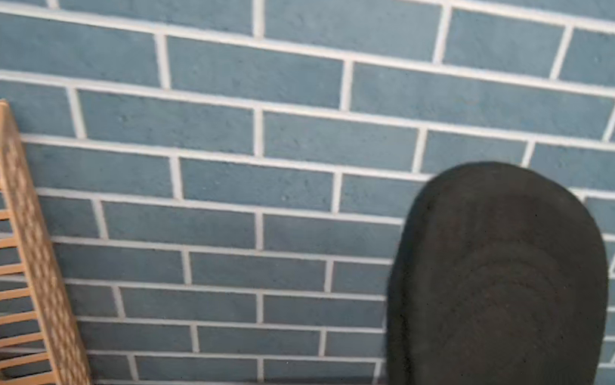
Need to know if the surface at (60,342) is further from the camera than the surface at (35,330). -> nope
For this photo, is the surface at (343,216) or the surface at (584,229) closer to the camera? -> surface at (584,229)
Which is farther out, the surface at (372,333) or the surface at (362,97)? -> surface at (372,333)
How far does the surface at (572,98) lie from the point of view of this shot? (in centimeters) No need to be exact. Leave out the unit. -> 38
